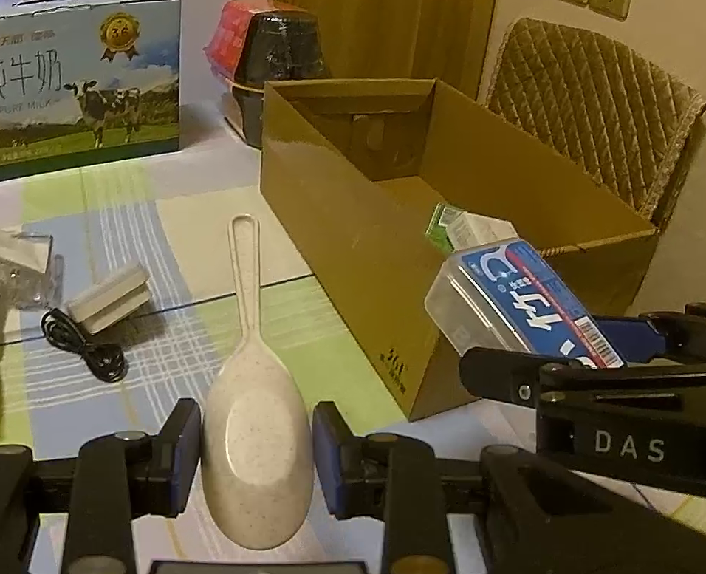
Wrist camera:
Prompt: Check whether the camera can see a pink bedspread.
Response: nope

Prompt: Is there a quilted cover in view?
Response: yep

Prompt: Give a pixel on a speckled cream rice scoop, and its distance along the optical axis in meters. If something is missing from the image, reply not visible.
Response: (255,401), 0.150 m

